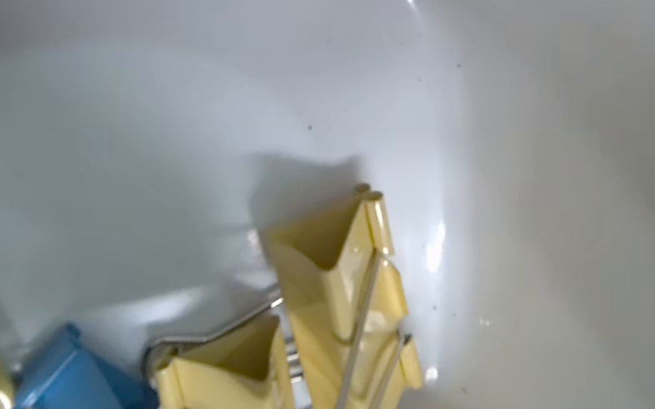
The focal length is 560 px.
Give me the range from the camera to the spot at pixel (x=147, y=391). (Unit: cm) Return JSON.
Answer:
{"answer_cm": 12.0}
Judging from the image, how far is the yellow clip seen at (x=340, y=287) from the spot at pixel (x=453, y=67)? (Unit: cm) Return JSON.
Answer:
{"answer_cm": 5.0}
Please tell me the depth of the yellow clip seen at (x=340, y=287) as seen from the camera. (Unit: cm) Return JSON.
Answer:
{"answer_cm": 11.3}
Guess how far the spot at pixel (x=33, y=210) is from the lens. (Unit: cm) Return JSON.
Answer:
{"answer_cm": 10.0}
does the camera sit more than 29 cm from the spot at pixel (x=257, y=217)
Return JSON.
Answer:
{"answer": false}
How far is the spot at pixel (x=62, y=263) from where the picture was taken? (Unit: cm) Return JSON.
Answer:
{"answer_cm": 10.6}
